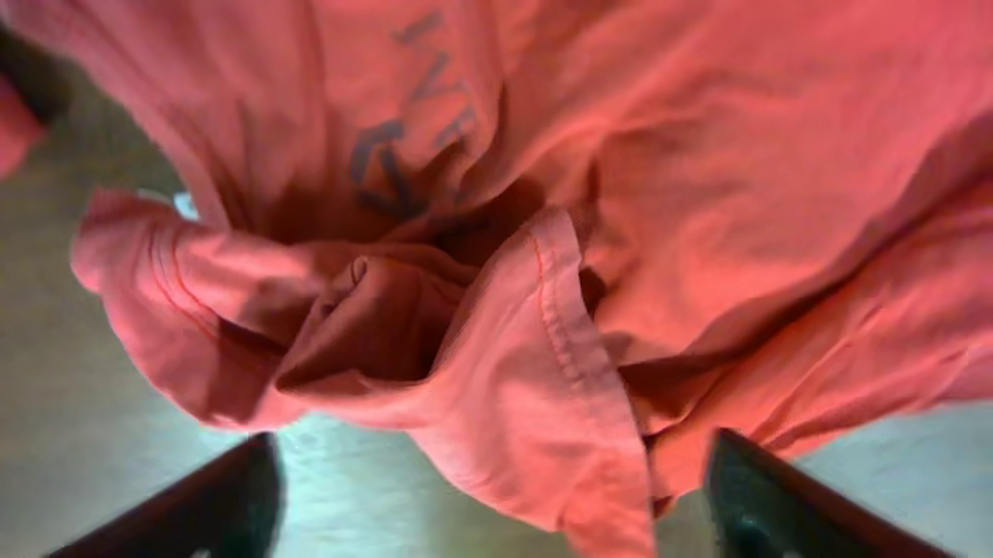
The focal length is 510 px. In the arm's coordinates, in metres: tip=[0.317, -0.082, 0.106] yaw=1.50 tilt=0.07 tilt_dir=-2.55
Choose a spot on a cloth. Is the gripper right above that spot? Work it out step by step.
Cloth: pixel (711, 160)
Where the gripper would land: (505, 296)
Gap right in the picture ≈ 0.071 m
Gap up in the picture ≈ 0.038 m
Picture right, in the arm's axes = (cos(yaw), sin(yaw)) = (cos(1.50), sin(1.50)) = (0.071, 0.997)
Picture up, in the arm's axes = (-sin(yaw), cos(yaw)) = (-0.997, 0.071)
Move = gap right · picture right + gap up · picture up = 0.071 · (0.071, 0.997) + 0.038 · (-0.997, 0.071) = (-0.033, 0.073) m
Goal = tip + move = (0.317, -0.082) + (-0.033, 0.073) = (0.284, -0.009) m
Distance to move = √((-0.033)² + 0.073²) = 0.080 m
Lined up (within 0.02 m)? 0.080 ≥ 0.02, so no
